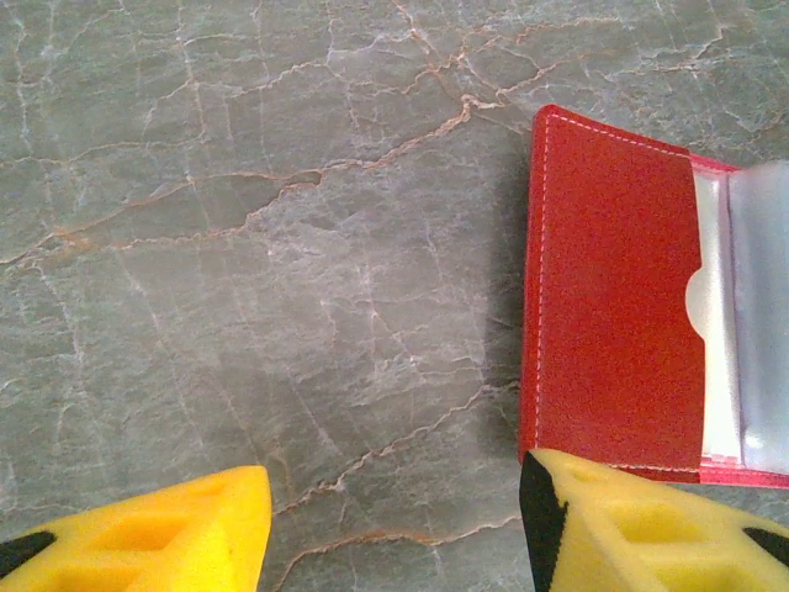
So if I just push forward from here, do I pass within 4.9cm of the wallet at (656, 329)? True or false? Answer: False.
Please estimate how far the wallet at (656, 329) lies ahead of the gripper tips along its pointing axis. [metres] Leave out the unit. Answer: 0.054
